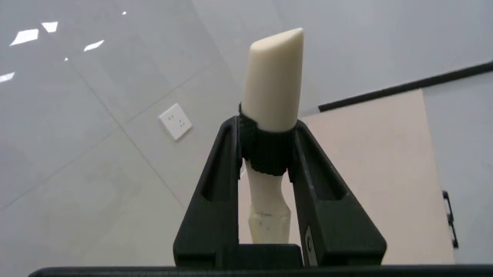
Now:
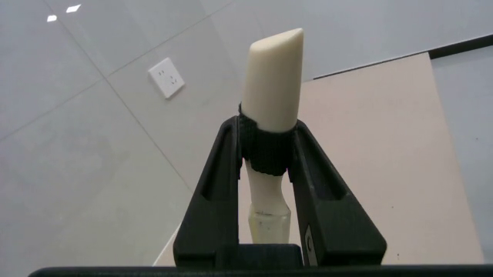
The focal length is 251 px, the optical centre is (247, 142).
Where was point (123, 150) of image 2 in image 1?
[136, 191]
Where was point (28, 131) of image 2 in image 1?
[55, 179]
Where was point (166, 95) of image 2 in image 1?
[175, 137]
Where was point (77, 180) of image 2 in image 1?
[95, 221]
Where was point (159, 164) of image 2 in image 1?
[168, 202]
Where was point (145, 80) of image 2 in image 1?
[156, 125]
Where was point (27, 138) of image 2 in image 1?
[54, 186]
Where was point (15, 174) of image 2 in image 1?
[43, 218]
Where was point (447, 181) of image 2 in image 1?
[432, 219]
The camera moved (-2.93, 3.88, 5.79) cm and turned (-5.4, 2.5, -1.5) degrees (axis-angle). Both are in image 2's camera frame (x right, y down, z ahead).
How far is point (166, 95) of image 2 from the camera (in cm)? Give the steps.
In image 1: (175, 137)
Lens distortion: small
Without the rotation = (175, 137) rotated by (5.4, -2.5, 1.5) degrees = (163, 111)
Parallax in y = 111 - 95 = 16 px
Pixels from centre = 111 - 142 = -31 px
Depth = (focal length · move down - pixels from centre · move ahead) / parallax = (251 · 3.88 - (-31) · 5.79) / 16 = (973.88 - (-179.49)) / 16 = 1153.37 / 16 = 72.1 cm
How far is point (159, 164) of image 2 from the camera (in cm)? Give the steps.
In image 1: (168, 202)
Lens distortion: small
Without the rotation = (168, 202) rotated by (5.4, -2.5, 1.5) degrees = (156, 176)
Parallax in y = 176 - 164 = 12 px
Pixels from centre = 176 - 142 = 34 px
Depth = (focal length · move down - pixels from centre · move ahead) / parallax = (251 · 3.88 - 34 · 5.79) / 12 = (973.88 - 196.86) / 12 = 777.02 / 12 = 64.8 cm
